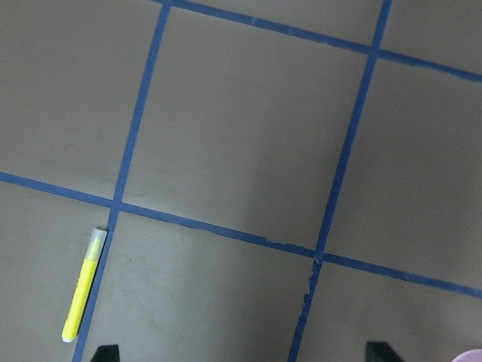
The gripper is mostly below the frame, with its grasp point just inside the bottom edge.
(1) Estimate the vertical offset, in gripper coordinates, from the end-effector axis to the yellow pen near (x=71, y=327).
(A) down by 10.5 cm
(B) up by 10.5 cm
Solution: (A)
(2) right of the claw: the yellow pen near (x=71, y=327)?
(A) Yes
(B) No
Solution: (B)
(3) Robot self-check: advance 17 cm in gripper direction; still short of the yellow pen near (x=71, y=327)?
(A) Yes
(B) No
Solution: (A)
